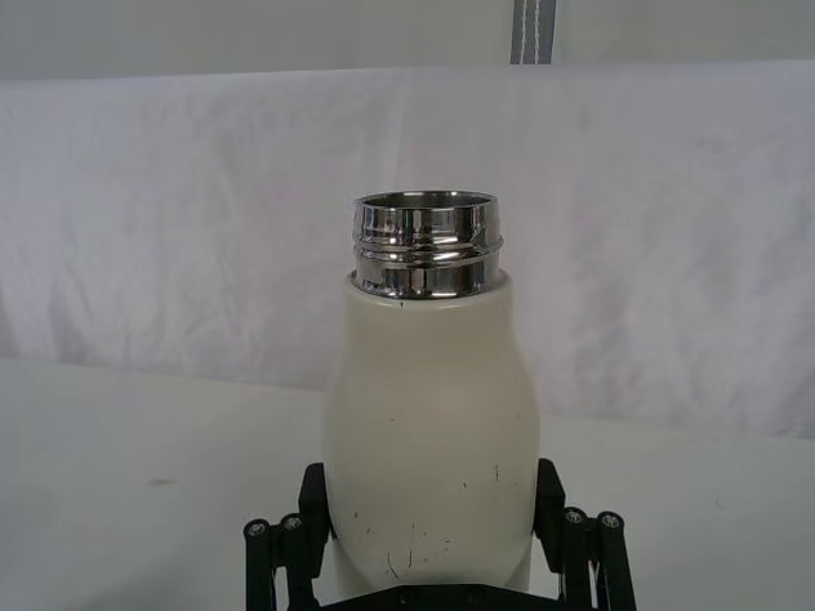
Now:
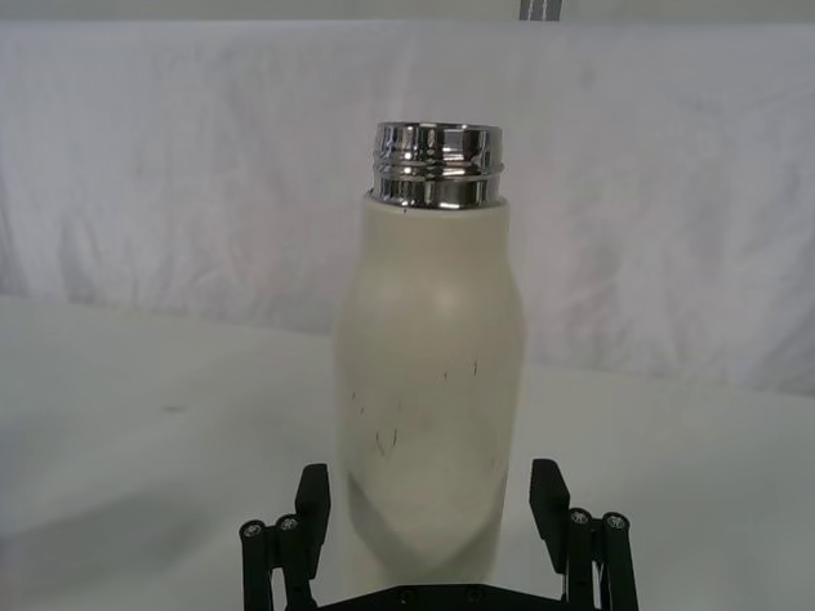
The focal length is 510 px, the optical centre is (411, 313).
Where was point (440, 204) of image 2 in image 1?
[432, 293]
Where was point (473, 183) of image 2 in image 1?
[469, 266]
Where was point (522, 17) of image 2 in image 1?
[514, 59]
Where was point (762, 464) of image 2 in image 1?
[798, 525]
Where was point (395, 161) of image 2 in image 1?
[377, 247]
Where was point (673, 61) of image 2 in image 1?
[669, 100]
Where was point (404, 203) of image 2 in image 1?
[391, 293]
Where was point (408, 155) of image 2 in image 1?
[392, 240]
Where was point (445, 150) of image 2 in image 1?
[434, 232]
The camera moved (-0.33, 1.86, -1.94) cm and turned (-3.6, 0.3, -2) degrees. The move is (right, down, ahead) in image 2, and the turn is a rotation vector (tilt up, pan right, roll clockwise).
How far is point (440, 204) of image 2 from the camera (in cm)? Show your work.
Same point in image 1: (432, 293)
Lens distortion: small
Without the rotation = (432, 293) rotated by (3.6, -0.3, 2) degrees = (431, 262)
Shift in y = 262 - 204 = 58 px
Pixels from centre = 262 - 313 = -51 px
Depth = (focal length × move down - pixels from centre × move ahead) / shift = (510 × 1.86 - (-51) × (-1.94)) / 58 = (948.6 - 98.94) / 58 = 849.66 / 58 = 14.6 cm
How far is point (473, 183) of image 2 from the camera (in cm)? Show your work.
Same point in image 1: (469, 266)
Lens distortion: small
Without the rotation = (469, 266) rotated by (3.6, -0.3, 2) degrees = (469, 236)
Shift in y = 236 - 183 = 53 px
Pixels from centre = 236 - 313 = -77 px
Depth = (focal length × move down - pixels from centre × move ahead) / shift = (510 × 1.86 - (-77) × (-1.94)) / 53 = (948.6 - 149.38) / 53 = 799.22 / 53 = 15.1 cm
